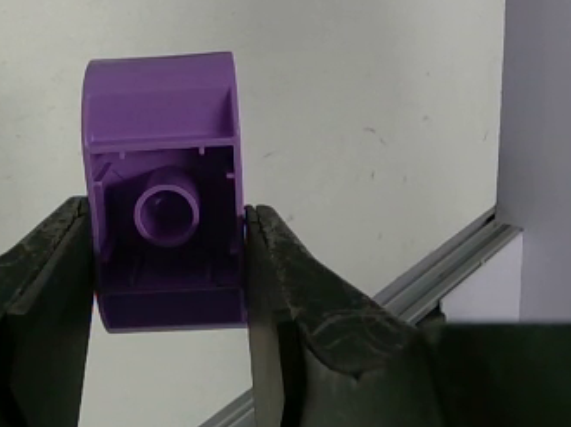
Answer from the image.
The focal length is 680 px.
open gripper how much for the purple lego located at (161, 118)?
Answer:
around 31 mm
Length of the purple lego located at (161, 118)?
Answer:
around 57 mm
